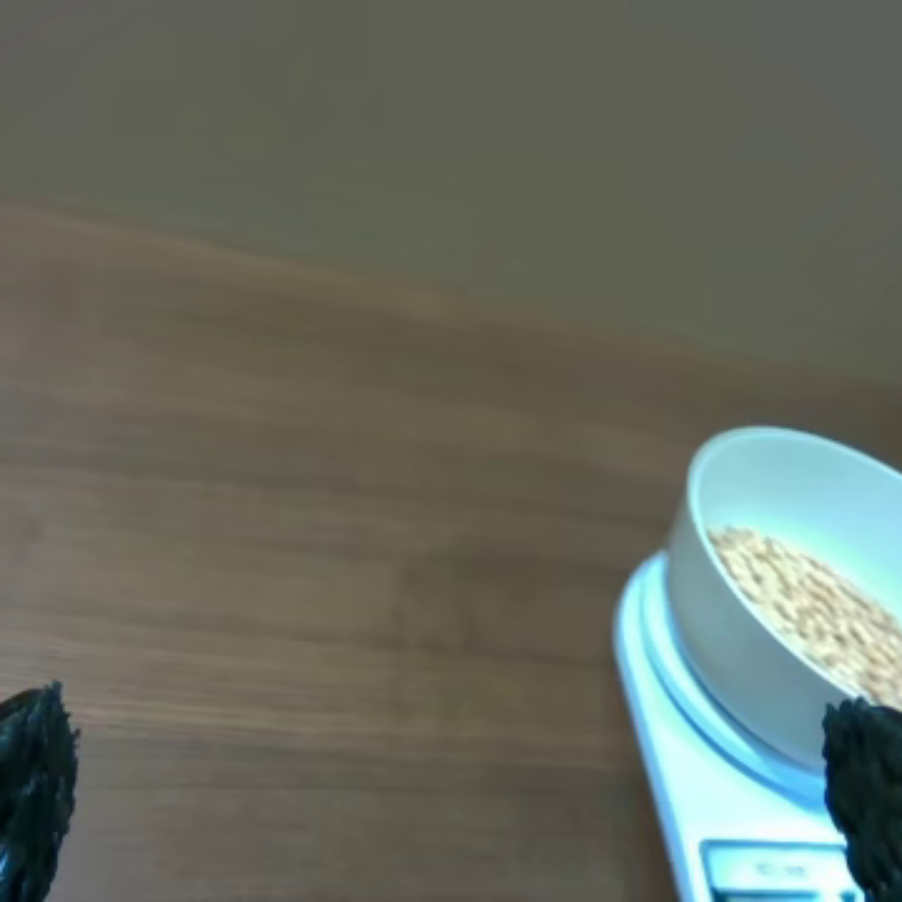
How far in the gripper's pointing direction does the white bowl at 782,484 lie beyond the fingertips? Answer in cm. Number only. 28.2
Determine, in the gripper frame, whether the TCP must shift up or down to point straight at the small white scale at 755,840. down
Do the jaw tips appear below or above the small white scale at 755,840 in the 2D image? above
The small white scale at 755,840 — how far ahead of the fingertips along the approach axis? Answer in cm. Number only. 14.4
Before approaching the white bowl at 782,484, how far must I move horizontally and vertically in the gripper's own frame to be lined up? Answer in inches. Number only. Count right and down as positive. (+6.0, +4.6)
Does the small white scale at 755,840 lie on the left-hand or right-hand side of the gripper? right
